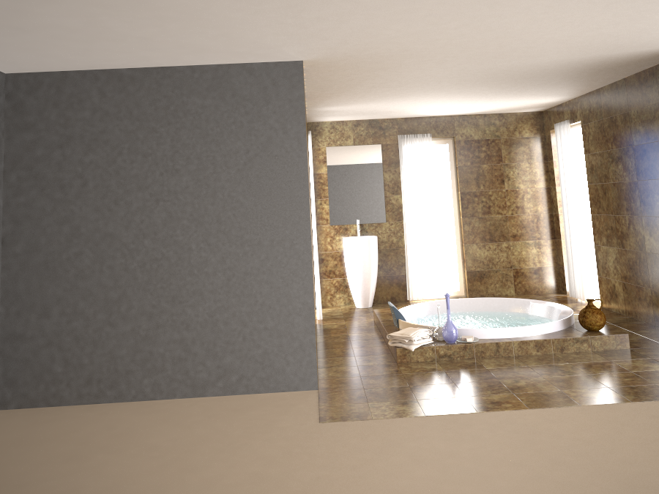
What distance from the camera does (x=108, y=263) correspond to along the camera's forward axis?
4912 mm

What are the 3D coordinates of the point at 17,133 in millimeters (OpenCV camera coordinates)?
(-2414, -867, 4825)

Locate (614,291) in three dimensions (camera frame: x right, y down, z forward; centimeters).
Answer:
(318, 48, 730)

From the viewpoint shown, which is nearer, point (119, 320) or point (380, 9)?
point (380, 9)

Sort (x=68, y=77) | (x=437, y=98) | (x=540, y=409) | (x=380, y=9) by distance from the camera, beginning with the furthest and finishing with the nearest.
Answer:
(x=437, y=98)
(x=68, y=77)
(x=540, y=409)
(x=380, y=9)

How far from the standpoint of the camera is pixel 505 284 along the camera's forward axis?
888cm

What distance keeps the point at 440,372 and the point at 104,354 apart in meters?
2.57

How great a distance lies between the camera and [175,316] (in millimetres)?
4952

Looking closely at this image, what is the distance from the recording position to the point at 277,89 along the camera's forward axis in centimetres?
486

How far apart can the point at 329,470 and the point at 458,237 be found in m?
5.78

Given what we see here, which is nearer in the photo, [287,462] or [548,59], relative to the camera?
[287,462]

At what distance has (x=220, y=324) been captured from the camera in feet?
16.3

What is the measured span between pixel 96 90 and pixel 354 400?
3.01 metres

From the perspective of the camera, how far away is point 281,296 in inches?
195

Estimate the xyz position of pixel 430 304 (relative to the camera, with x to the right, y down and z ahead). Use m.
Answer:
(1.14, 0.62, 7.40)

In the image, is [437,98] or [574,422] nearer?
[574,422]

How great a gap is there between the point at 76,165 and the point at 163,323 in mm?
1375

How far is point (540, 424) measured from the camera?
4049 millimetres

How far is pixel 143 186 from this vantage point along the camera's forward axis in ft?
16.0

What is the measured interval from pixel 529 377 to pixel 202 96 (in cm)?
327

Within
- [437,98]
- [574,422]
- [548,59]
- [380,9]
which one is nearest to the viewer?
[380,9]

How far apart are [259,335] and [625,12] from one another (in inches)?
135

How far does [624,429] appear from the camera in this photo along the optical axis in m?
3.89
